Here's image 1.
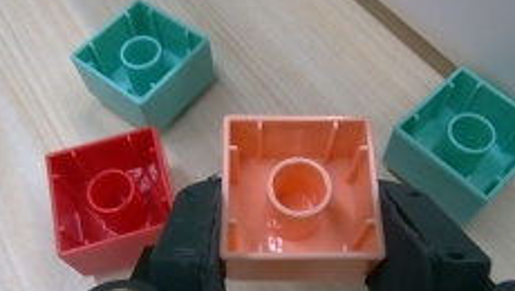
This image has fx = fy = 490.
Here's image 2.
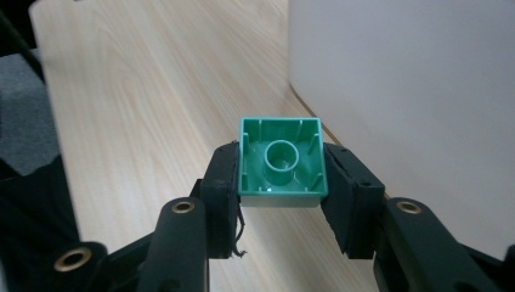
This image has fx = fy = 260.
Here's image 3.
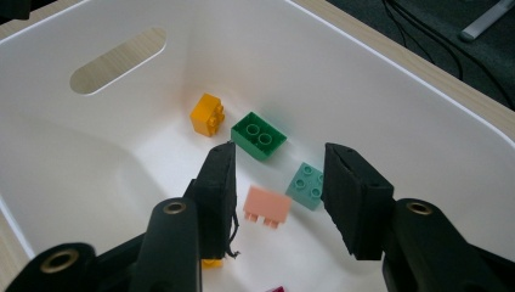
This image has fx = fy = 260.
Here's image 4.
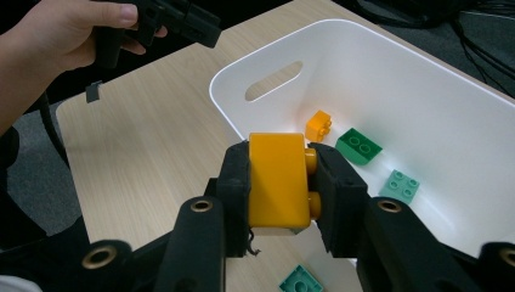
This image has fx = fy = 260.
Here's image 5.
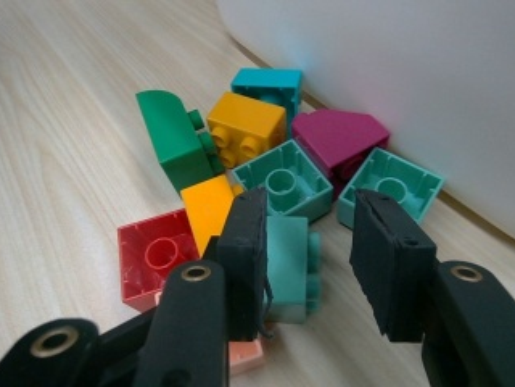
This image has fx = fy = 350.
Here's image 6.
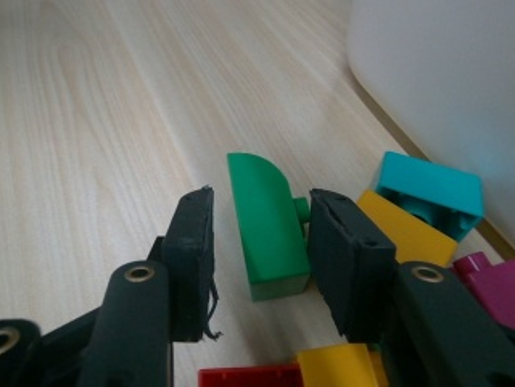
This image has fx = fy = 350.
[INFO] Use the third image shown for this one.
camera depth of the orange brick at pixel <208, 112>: 262 mm
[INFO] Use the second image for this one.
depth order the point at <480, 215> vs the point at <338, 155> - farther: The point at <480, 215>
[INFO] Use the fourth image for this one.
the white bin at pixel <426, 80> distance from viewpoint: 247 mm
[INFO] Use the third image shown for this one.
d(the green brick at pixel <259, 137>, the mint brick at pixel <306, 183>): 63 mm
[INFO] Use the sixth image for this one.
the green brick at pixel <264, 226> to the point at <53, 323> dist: 95 mm
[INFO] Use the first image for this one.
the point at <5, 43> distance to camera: 188 mm
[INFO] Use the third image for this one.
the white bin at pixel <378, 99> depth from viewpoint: 169 mm
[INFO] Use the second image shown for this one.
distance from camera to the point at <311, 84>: 195 mm
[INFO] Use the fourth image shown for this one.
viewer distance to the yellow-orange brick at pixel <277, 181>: 91 mm
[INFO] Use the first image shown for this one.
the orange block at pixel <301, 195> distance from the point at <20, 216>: 96 mm
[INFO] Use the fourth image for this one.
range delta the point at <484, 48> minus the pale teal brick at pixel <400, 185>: 1096 mm
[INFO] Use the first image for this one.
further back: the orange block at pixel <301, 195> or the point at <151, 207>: The point at <151, 207>
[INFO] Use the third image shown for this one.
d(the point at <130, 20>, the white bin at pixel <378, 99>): 181 mm
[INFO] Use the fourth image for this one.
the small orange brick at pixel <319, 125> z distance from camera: 344 mm
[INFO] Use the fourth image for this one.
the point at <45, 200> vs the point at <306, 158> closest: The point at <306, 158>
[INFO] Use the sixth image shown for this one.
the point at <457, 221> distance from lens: 117 mm
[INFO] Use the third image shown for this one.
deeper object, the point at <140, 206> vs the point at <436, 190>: The point at <140, 206>
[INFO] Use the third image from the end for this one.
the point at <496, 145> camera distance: 223 mm
